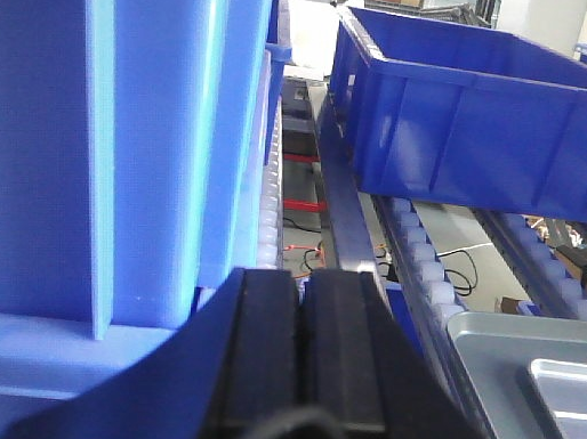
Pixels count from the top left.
[request] Give an estimate of the distance between point [63, 183] and point [399, 364].
A) 4.1 inches
B) 2.7 inches
C) 1.7 inches
[reply] A
[request] what depth is point [348, 387] at
A) 3.2 inches
B) 1.5 inches
[reply] A
[request] quick check: point [112, 334] or point [178, 34] closer to cam?
A) point [112, 334]
B) point [178, 34]
[reply] B
